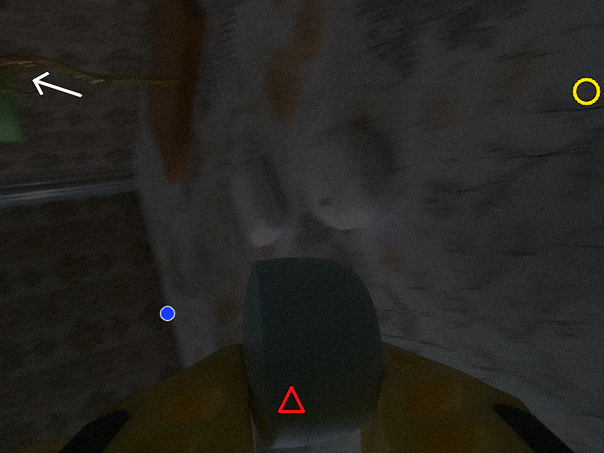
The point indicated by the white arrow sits 0.53 m from the camera.
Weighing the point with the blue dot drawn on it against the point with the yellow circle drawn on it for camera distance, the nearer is the point with the yellow circle drawn on it.
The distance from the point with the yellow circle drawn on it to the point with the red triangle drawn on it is 0.11 m.
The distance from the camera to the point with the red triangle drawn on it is 0.07 m.
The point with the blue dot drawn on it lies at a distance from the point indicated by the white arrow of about 0.51 m.
